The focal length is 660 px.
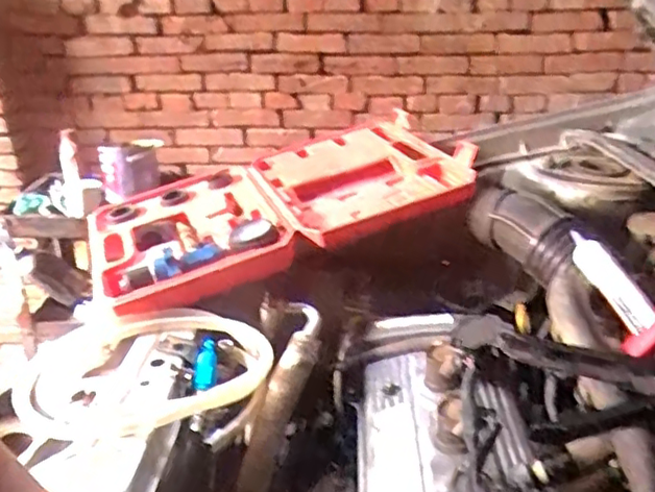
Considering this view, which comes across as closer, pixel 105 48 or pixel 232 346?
pixel 232 346

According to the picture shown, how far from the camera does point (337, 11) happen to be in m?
1.978

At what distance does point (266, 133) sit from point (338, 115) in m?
0.263

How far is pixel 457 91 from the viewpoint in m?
2.148

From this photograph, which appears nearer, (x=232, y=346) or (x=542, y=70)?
(x=232, y=346)

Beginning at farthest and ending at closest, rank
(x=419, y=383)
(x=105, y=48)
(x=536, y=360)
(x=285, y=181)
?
(x=105, y=48) > (x=285, y=181) > (x=419, y=383) > (x=536, y=360)

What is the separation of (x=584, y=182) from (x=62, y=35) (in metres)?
1.780

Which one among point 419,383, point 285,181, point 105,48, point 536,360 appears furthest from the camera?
point 105,48

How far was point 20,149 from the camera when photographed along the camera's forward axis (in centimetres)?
214.0

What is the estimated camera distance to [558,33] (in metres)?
2.098

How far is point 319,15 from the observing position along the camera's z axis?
2.005 m

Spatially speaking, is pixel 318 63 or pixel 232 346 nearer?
pixel 232 346

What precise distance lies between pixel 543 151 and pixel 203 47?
1.386 metres

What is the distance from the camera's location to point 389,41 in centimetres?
195.5

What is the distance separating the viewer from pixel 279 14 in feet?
6.466

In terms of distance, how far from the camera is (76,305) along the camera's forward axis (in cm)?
182.9

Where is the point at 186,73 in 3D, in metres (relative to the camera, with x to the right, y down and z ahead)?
(-0.454, -0.555, 2.107)

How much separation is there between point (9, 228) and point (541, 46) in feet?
5.545

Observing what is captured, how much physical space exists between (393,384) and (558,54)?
1851 mm

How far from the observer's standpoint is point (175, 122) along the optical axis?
7.176ft

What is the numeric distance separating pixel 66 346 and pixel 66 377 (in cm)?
8.8

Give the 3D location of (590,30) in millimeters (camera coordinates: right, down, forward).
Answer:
(839, -686, 2090)

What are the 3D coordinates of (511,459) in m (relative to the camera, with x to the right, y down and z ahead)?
(0.153, 0.178, 0.547)
